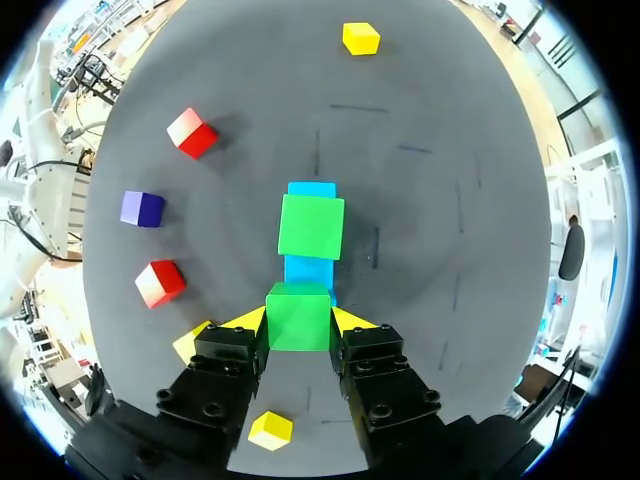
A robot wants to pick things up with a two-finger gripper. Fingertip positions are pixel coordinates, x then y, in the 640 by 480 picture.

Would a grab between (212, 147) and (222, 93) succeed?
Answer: No

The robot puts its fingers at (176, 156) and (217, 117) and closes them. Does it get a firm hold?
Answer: Yes

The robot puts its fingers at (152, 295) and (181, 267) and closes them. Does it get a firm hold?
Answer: Yes

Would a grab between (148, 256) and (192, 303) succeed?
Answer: Yes

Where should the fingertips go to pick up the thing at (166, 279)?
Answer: [[147, 251], [185, 318]]

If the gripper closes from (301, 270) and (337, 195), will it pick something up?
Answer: Yes

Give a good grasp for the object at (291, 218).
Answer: [[270, 228], [354, 231]]

